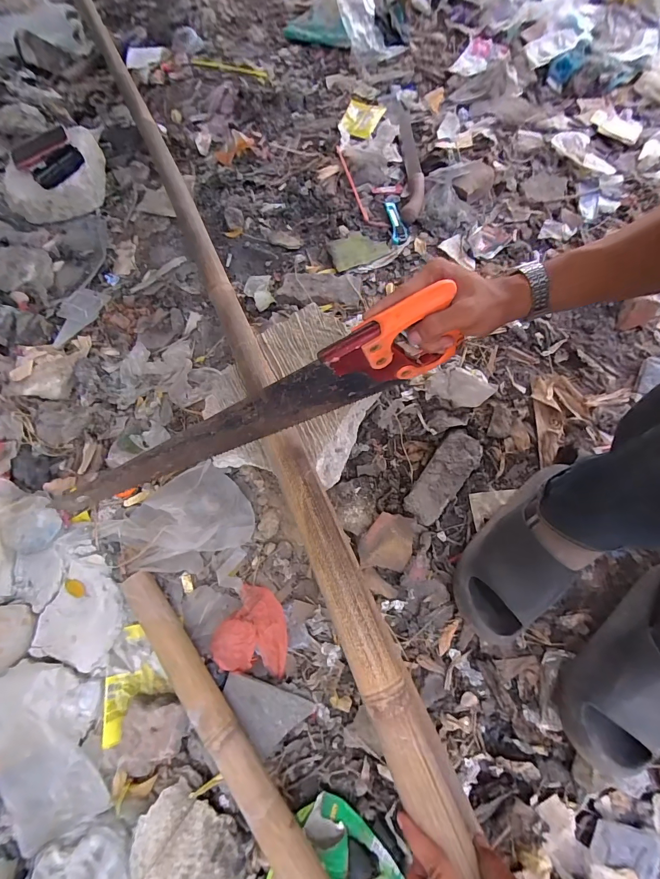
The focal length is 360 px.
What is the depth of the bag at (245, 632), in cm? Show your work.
Edges: (248, 584), (248, 672)
Actual span: about 12.9 cm
Apparent span = 672 - 584 = 88 px
Depth = focal length * actual span / apparent span = 360 * 12.9 / 88 = 52.8 cm
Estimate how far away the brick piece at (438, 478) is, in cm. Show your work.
Edges: (472, 437), (415, 518)
Actual span: about 15.5 cm
Apparent span = sqrt((472 - 415)^2 + (518 - 437)^2) = 99 px
Depth = focal length * actual span / apparent span = 360 * 15.5 / 99 = 56.4 cm
